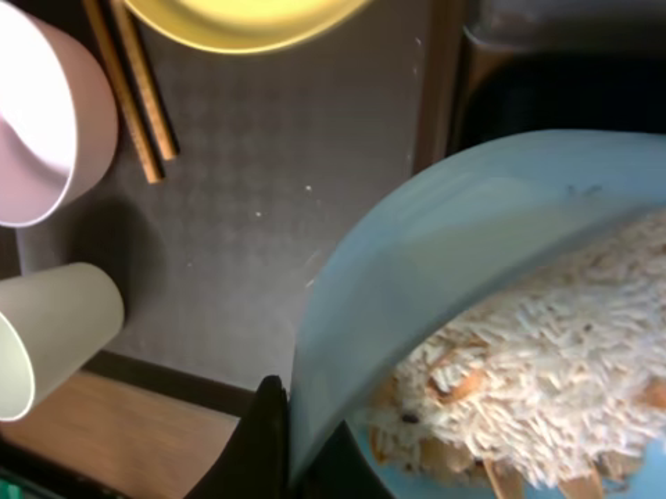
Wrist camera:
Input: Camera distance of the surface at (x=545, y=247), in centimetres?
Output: Looks like 6.4 cm.
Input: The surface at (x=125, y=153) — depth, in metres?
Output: Looks like 0.256 m.
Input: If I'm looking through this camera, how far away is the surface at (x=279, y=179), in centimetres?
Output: Maybe 23.4 cm.
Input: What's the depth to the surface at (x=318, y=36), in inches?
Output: It's 8.2 in away.
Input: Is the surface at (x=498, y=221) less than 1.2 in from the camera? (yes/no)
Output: No
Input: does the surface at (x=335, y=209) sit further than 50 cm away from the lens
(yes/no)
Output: No
